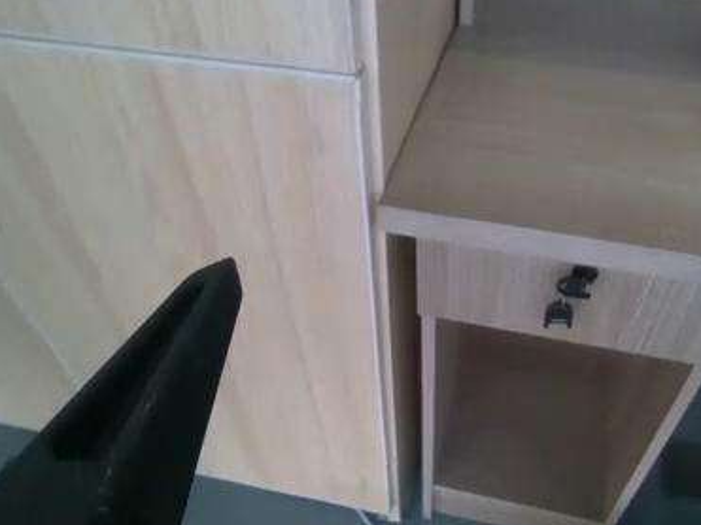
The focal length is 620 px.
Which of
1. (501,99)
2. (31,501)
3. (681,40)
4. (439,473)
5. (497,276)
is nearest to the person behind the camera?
(31,501)

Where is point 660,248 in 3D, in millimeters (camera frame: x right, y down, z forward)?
(236, -10, 453)

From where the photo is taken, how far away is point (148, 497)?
91 mm

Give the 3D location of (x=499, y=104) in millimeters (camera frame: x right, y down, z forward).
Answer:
(144, -148, 594)

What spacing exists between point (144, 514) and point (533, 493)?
90.3cm

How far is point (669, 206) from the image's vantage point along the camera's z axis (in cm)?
48.4

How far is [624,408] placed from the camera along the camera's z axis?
83.9 centimetres

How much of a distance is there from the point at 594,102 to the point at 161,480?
587mm

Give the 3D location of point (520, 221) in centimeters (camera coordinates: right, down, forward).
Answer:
(13.5, -3.0, 48.3)

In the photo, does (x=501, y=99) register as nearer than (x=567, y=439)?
Yes

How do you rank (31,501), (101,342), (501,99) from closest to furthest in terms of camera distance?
(31,501), (501,99), (101,342)

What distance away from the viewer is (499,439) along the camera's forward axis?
940 millimetres

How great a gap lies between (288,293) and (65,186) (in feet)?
0.730

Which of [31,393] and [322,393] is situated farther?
[31,393]

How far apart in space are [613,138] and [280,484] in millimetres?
692

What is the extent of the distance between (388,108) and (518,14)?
31.7 cm

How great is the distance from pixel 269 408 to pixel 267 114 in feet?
1.412

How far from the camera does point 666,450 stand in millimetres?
1002

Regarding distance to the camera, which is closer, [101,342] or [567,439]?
[101,342]

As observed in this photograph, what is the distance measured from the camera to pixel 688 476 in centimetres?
96.5

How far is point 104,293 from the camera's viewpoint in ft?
2.329

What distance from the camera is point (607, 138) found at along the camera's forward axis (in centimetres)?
54.9

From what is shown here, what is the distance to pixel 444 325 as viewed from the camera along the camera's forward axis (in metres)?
0.667
